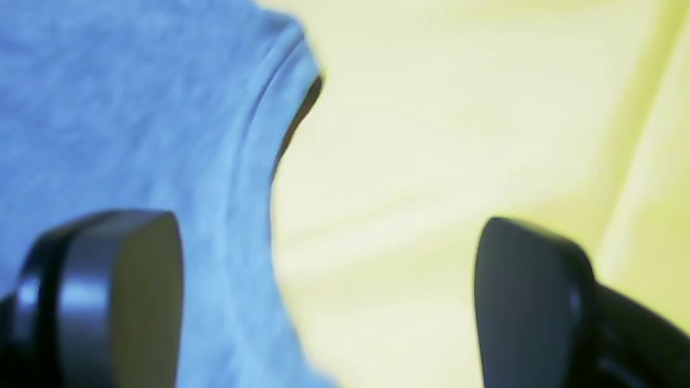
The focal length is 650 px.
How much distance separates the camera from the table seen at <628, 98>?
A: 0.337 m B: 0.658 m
A

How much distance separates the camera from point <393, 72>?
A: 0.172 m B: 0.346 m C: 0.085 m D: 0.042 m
B

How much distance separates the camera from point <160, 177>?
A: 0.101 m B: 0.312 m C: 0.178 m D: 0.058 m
B

